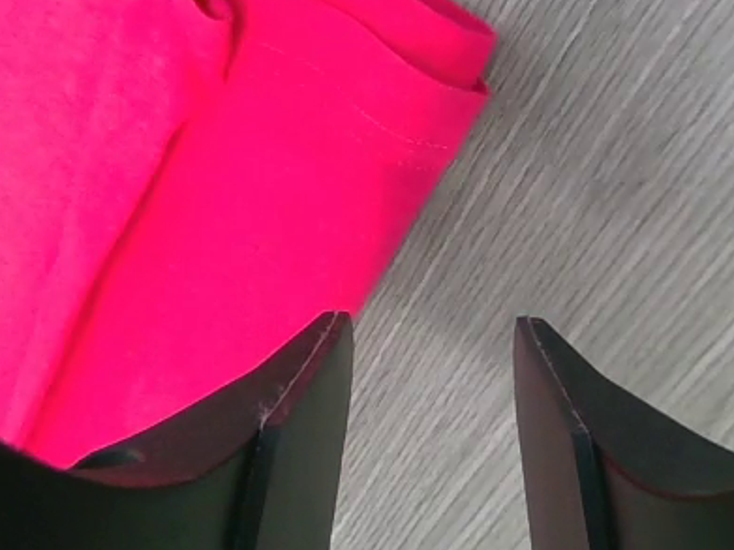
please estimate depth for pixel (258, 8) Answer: 180 mm or so.
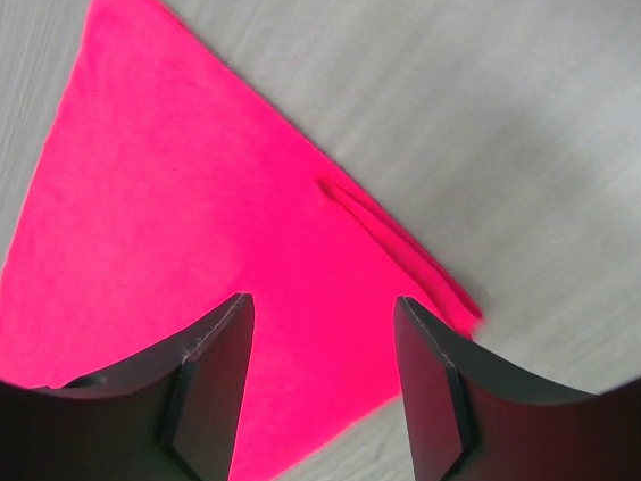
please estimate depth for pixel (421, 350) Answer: 103 mm or so.
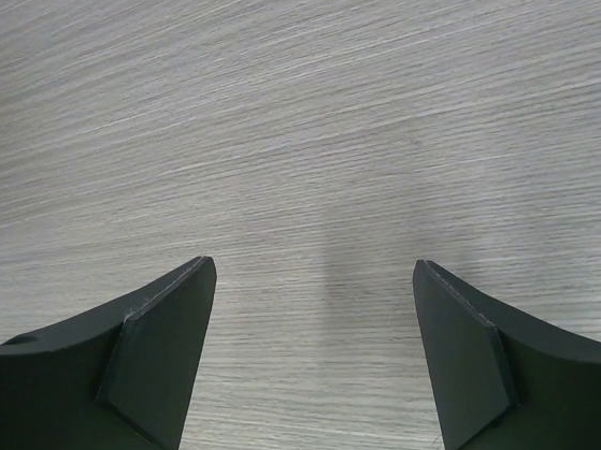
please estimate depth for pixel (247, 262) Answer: 265 mm or so.
